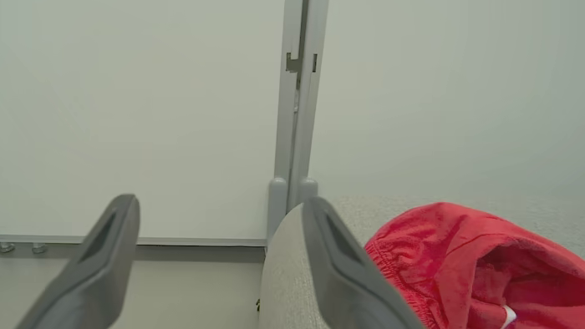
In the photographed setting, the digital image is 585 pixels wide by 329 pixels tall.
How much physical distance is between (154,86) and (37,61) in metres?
0.241

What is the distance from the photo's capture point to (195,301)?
0.847 m

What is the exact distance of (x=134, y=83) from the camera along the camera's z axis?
78.8 cm

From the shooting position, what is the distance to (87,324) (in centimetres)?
7.0

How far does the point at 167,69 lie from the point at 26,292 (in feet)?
1.916

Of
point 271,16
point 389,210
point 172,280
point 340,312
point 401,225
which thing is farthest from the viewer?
point 172,280

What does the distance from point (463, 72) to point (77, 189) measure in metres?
0.840

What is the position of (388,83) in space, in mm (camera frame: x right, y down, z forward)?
(184, -161, 869)

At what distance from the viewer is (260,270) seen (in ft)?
3.189

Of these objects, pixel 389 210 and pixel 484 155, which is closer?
pixel 389 210

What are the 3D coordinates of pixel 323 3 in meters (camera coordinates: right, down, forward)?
(0.056, -0.300, 0.797)

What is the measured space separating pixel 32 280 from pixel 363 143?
0.808 m

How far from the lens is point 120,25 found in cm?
74.5

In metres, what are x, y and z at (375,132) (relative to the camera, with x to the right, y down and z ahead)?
(0.167, -0.066, 0.903)

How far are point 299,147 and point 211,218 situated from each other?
10.07 inches

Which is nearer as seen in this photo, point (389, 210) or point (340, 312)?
point (340, 312)

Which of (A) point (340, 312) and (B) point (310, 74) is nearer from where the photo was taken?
(A) point (340, 312)

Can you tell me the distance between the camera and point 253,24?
0.790 m

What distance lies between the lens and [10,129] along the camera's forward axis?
77.4 cm

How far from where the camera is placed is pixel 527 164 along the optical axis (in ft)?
3.214

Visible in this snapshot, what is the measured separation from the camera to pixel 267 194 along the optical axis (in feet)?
3.026

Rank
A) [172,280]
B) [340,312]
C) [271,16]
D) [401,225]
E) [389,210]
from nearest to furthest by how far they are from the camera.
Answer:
[340,312]
[401,225]
[389,210]
[271,16]
[172,280]
